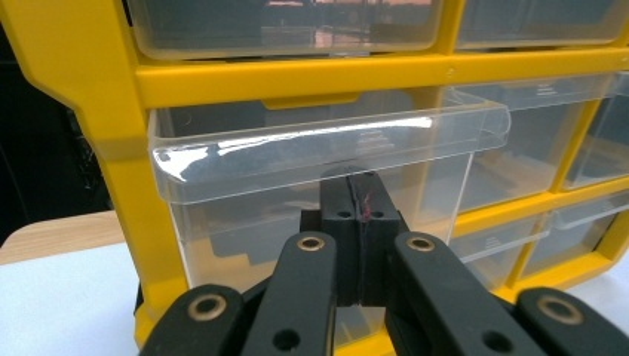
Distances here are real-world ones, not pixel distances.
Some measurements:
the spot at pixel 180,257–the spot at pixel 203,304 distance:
6.6 cm
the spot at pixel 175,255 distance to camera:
12.1 cm
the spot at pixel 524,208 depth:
21.2 cm
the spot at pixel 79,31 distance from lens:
8.1 cm
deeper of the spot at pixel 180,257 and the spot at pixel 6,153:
the spot at pixel 6,153
